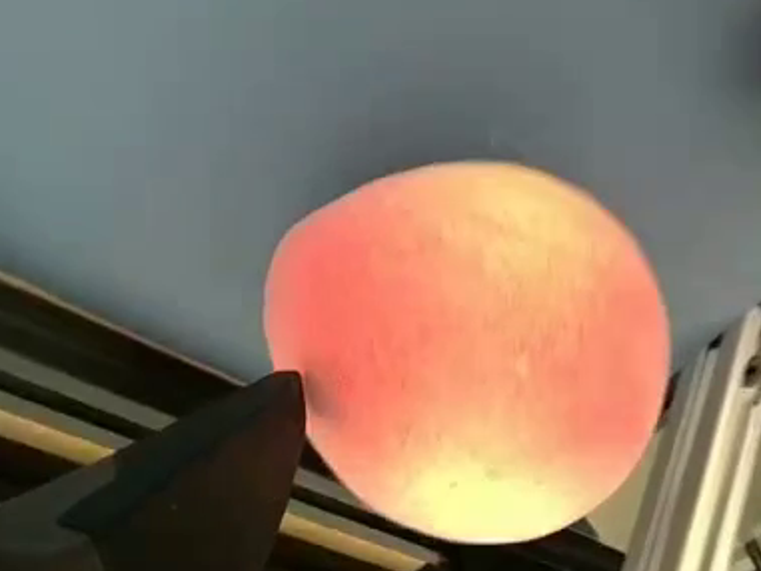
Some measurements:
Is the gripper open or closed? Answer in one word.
Unclear
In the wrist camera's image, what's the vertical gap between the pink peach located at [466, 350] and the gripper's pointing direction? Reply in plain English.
The vertical component of the pink peach located at [466, 350]'s offset from the gripper axis, in the wrist image, is 1.0 cm up.
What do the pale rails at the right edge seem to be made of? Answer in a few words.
Metal, probably aluminium
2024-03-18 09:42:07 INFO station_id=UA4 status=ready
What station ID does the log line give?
The station ID in the log line is UA4.
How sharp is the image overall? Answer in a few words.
Rather soft and slightly blurry
